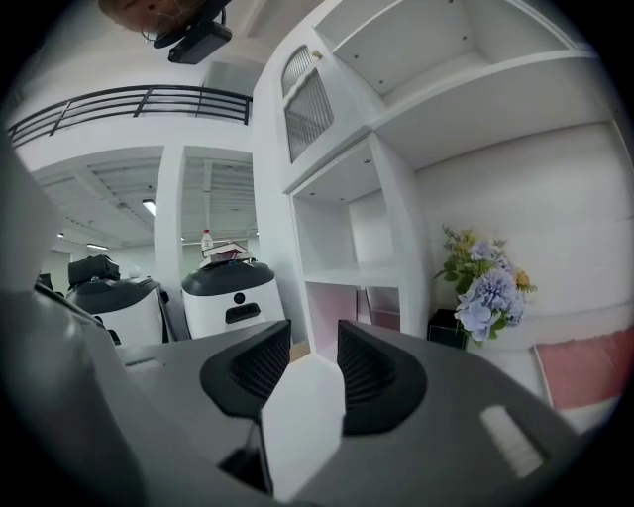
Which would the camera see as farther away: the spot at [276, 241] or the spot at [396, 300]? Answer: The spot at [276, 241].
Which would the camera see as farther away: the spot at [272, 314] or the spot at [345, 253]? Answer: The spot at [272, 314].
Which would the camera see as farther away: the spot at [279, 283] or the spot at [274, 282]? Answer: The spot at [279, 283].
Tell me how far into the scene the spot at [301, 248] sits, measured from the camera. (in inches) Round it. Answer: 16 in.
